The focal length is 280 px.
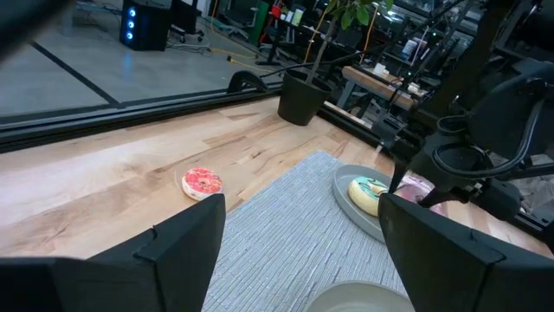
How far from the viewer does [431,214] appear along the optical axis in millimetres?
84

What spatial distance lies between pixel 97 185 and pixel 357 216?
337 mm

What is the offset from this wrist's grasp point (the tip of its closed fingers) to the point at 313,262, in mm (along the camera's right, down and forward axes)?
(29, 99, 209)

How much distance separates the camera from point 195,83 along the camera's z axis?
126.06 inches

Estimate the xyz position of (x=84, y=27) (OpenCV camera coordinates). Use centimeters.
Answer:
(-244.8, -164.8, 348.2)

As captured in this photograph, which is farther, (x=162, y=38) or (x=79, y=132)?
(x=162, y=38)

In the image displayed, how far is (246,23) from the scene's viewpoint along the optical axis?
14.524 ft

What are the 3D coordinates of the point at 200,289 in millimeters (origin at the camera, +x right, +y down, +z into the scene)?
(-23, 39, 83)

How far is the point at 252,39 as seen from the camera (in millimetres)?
4480

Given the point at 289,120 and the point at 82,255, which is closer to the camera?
the point at 82,255

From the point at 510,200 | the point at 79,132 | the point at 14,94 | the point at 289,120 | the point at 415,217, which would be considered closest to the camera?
the point at 415,217

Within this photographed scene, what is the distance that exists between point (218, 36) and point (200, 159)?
487.4cm

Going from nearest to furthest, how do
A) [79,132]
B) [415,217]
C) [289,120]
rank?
1. [415,217]
2. [79,132]
3. [289,120]

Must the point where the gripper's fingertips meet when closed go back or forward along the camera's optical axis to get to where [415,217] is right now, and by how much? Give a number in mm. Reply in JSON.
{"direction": "back", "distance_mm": 28}

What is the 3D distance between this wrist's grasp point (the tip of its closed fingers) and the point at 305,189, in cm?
34.2

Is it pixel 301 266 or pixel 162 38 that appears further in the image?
pixel 162 38

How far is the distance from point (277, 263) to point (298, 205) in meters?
0.117

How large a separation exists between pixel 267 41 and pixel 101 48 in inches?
91.62

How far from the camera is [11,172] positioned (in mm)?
275

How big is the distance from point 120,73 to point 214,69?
4.664 feet

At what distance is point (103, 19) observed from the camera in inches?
157.79

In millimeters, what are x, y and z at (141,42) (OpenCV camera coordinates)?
(-1669, -1412, 3370)

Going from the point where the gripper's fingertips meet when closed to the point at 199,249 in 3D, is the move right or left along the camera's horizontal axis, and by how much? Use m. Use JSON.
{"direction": "left", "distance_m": 0.033}

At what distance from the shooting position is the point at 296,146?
580mm

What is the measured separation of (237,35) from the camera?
456.5 centimetres

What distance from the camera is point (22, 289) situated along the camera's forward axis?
35 millimetres
